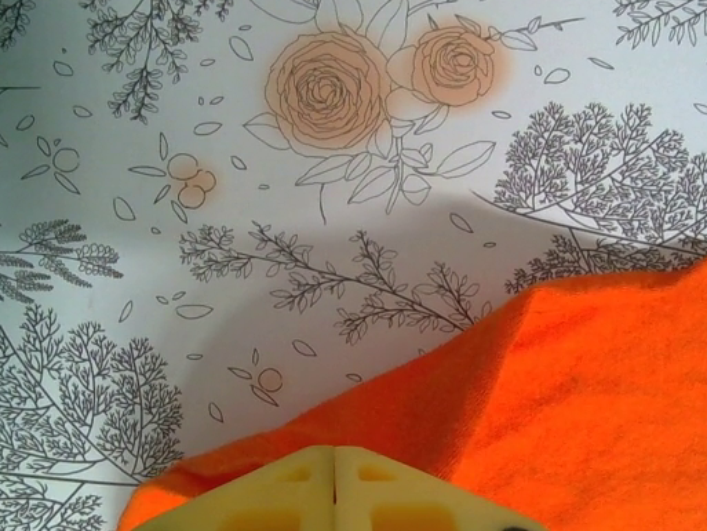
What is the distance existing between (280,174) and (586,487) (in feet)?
0.447

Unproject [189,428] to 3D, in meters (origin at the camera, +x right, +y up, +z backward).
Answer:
(-0.051, -0.050, -0.162)

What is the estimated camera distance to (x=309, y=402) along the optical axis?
0.166 metres

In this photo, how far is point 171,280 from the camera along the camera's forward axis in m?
0.165

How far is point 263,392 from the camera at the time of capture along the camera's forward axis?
165 millimetres

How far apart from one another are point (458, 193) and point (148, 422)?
0.396 feet

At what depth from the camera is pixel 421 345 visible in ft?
0.555

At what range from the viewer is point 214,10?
0.171 m

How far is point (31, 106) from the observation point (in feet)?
0.541

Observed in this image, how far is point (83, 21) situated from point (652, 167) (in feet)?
0.620

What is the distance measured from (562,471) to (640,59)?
13.4 cm

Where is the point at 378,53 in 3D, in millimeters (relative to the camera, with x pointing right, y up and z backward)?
(8, 68, -174)

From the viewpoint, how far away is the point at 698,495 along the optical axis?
17.0 centimetres

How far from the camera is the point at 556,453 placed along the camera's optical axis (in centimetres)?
16.8
